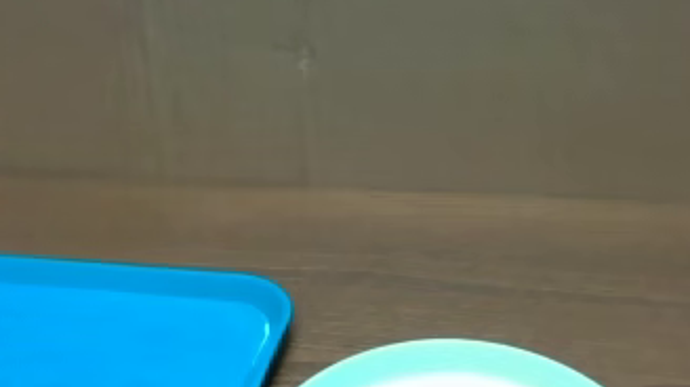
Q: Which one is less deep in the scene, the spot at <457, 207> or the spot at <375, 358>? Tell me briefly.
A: The closer one is the spot at <375, 358>.
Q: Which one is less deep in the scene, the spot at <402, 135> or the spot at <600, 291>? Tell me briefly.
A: The closer one is the spot at <600, 291>.
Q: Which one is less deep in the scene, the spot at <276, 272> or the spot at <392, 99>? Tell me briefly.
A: The closer one is the spot at <276, 272>.
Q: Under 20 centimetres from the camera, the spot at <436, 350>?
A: No.
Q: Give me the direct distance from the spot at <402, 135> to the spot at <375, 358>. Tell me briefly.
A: Roughly 30 centimetres in a straight line.
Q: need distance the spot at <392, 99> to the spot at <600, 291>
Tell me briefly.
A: Just about 25 centimetres.
